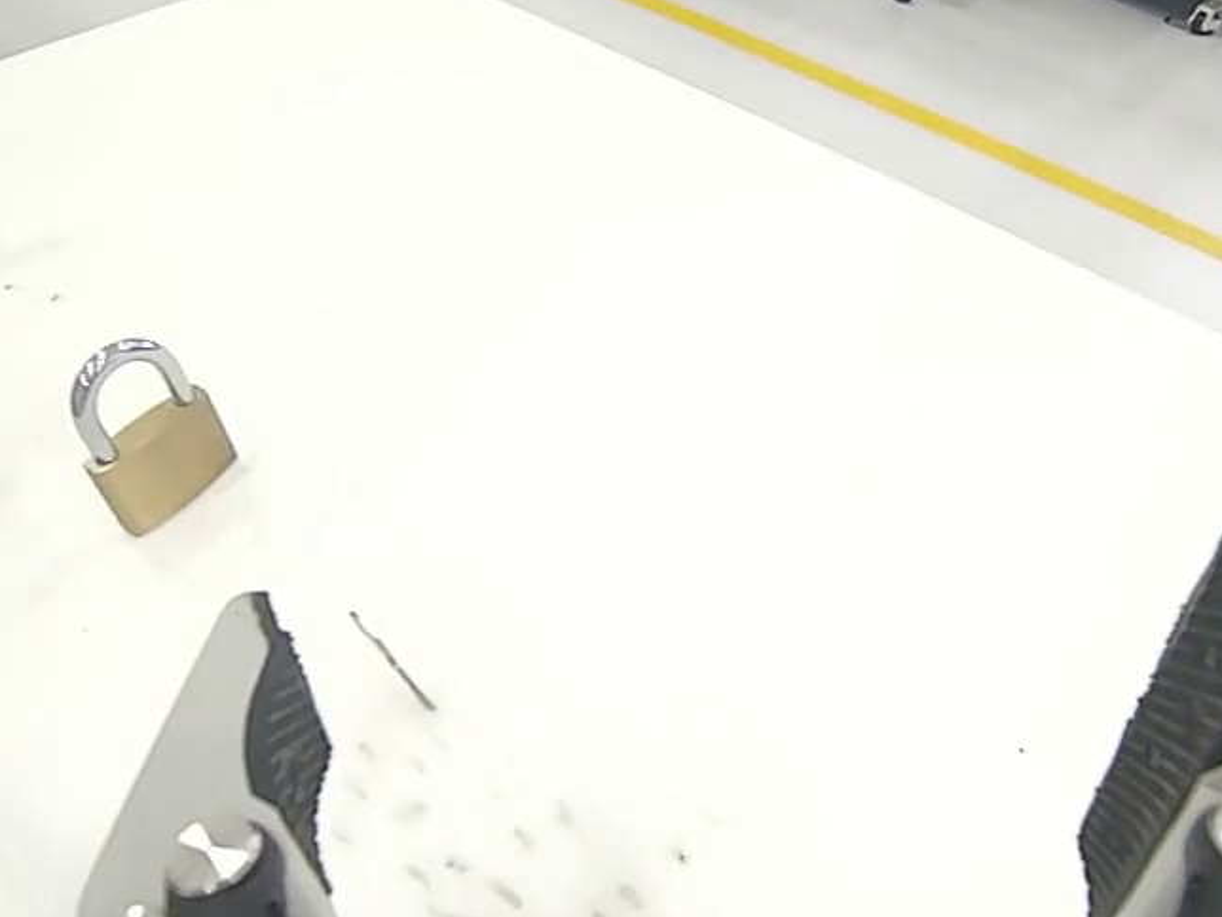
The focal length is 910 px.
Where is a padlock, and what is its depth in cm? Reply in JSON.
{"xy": [158, 467], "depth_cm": 30.1}
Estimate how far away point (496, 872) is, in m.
0.237
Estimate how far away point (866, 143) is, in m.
1.982
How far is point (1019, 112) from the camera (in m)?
2.129
